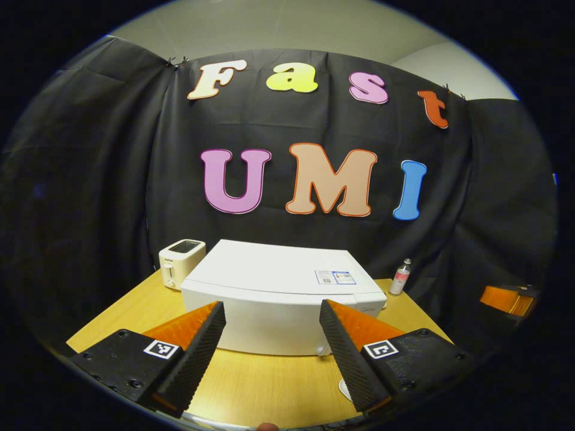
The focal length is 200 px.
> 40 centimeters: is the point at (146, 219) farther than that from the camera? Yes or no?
Yes
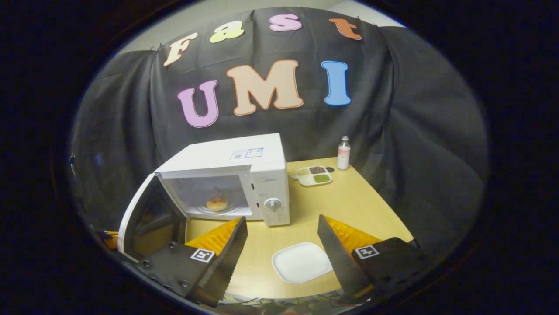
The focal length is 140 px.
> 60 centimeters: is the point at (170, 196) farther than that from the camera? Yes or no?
No
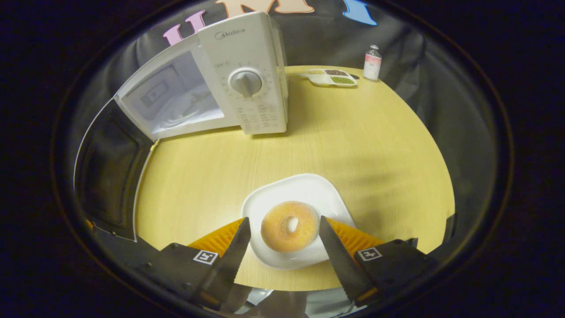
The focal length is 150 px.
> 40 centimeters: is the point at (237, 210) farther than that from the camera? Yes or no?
No
